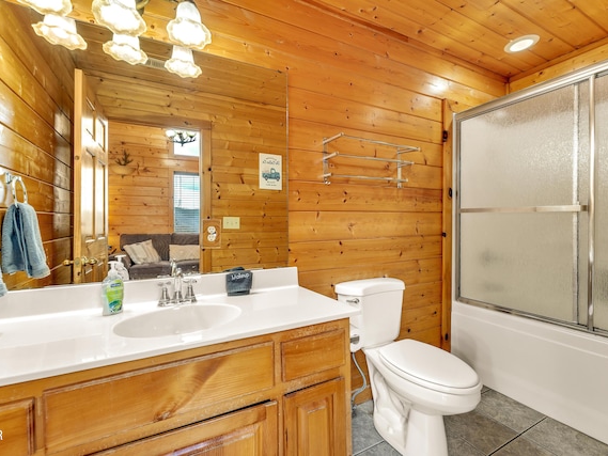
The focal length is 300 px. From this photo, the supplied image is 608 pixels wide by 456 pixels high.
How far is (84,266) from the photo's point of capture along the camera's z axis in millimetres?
1196

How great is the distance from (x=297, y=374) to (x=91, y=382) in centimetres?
60

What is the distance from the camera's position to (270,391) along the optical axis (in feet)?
3.24

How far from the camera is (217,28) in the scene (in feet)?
4.77

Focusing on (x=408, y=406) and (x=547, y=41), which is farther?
(x=547, y=41)

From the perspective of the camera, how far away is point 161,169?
4.49 ft

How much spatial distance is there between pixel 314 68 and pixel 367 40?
0.46m

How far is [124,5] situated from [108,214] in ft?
2.66

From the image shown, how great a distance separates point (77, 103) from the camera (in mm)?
1156

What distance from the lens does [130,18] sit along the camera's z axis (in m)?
1.11

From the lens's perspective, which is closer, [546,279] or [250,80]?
[250,80]

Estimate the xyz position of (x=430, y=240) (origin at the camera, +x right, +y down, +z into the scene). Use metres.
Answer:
(0.91, 0.09, 2.19)

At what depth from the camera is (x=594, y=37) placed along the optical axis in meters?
2.13

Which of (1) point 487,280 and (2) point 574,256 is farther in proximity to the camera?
(1) point 487,280

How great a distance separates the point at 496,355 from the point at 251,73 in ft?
7.51

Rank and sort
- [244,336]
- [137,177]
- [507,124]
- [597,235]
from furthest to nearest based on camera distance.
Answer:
1. [507,124]
2. [597,235]
3. [137,177]
4. [244,336]

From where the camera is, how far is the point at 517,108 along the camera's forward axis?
6.35 ft

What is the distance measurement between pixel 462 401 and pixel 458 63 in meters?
2.28

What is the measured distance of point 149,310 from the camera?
45.7 inches

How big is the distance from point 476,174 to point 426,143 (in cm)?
41

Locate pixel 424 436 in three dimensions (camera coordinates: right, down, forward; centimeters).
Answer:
(54, 94, 137)

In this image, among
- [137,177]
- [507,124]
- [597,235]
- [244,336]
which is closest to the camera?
[244,336]

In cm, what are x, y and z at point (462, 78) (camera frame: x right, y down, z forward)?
(121, -114, 233)
